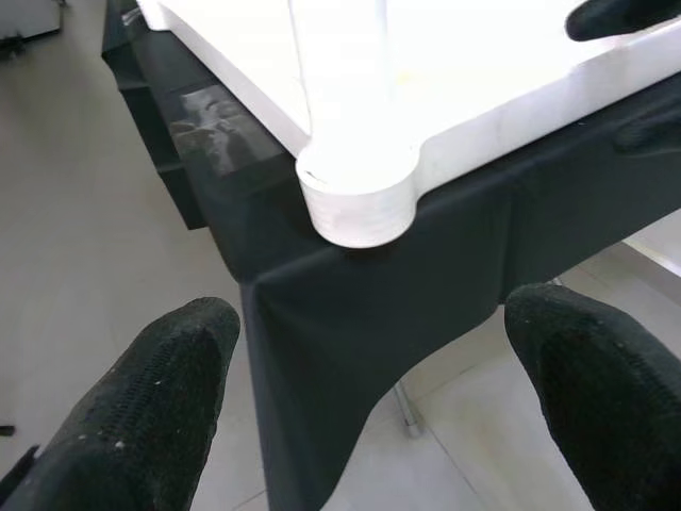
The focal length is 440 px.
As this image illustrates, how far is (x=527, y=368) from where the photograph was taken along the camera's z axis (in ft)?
0.302

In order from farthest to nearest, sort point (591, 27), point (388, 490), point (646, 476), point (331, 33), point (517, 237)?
1. point (388, 490)
2. point (517, 237)
3. point (591, 27)
4. point (331, 33)
5. point (646, 476)

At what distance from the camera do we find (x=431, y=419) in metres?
0.869

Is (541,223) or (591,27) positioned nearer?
(591,27)

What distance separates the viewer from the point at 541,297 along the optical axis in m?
0.093

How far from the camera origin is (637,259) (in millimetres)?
1045

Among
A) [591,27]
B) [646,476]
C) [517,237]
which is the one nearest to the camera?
[646,476]

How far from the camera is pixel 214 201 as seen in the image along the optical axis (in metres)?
0.288

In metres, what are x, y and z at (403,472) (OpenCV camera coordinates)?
(0.110, 0.409, 0.810)

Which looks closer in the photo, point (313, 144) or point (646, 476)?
point (646, 476)

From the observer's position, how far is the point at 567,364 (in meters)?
0.078

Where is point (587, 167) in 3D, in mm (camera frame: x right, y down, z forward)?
(173, -62, 308)

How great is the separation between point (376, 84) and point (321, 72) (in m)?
0.024

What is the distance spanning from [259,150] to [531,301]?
0.269 metres

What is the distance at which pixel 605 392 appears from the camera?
69mm

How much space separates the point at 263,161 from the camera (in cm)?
31.4

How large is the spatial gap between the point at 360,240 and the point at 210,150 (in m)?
0.175

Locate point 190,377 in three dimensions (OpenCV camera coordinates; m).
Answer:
(-0.027, 0.022, 0.077)

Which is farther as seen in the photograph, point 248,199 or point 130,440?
point 248,199

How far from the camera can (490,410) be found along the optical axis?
2.852 ft

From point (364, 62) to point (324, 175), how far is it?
54 millimetres

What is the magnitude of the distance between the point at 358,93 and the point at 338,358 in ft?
0.598

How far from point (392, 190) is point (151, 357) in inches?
5.97
